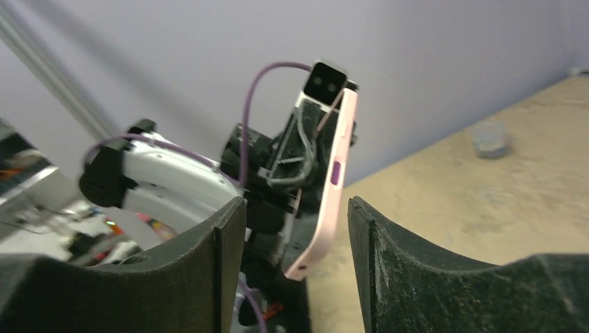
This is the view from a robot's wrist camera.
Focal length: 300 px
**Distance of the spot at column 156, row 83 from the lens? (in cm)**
66

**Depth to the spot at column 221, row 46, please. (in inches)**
25

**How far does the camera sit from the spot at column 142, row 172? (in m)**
0.41

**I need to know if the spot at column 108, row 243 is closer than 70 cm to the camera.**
No

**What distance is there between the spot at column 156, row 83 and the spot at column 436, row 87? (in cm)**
63

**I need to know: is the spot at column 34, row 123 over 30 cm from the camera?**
Yes

